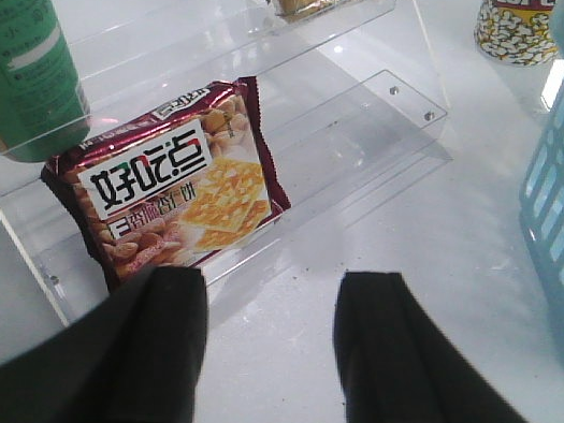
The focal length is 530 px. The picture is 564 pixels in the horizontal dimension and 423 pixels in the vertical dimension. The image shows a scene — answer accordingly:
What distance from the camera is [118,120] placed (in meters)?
0.333

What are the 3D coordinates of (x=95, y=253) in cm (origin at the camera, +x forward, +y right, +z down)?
(33.7, -11.9, 2.7)

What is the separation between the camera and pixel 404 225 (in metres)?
0.431

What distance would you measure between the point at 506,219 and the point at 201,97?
26.6 centimetres

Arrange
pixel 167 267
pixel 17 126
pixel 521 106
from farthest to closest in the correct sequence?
pixel 521 106
pixel 17 126
pixel 167 267

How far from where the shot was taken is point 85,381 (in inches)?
2.92

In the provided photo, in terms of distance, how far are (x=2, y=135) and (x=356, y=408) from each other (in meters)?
0.296

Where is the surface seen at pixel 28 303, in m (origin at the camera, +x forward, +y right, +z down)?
(0.391, -0.186, 0.067)

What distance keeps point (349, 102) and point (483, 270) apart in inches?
8.20

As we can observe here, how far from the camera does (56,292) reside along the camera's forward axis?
392 mm

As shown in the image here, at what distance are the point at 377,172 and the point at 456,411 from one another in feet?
1.310

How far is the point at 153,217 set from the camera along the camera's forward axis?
338mm

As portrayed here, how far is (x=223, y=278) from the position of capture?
40.0 cm

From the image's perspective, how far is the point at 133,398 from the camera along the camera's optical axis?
78mm

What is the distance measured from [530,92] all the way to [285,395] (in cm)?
38.3

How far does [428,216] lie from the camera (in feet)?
1.433

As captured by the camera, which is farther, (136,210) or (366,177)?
(366,177)

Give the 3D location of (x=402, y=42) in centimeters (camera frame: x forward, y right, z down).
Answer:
(57.9, 13.3, -18.8)

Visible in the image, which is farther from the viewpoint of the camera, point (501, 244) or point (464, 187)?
point (464, 187)

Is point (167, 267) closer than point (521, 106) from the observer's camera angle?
Yes

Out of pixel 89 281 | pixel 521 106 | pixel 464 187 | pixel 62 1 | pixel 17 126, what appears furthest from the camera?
pixel 62 1

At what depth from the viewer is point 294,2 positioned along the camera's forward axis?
389 millimetres
